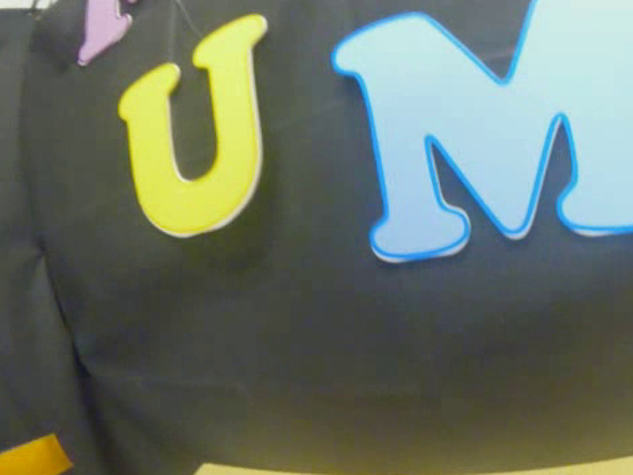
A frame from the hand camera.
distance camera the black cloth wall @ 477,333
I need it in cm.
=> 44.3 centimetres
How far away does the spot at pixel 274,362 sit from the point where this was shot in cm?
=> 59.5 centimetres
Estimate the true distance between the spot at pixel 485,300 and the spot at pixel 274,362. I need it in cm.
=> 31.8 centimetres
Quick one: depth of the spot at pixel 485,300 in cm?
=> 42.9 centimetres
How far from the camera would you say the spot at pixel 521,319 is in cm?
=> 41.5 centimetres
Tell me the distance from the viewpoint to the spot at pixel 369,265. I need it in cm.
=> 49.0 centimetres
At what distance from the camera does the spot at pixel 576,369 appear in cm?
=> 39.8 centimetres
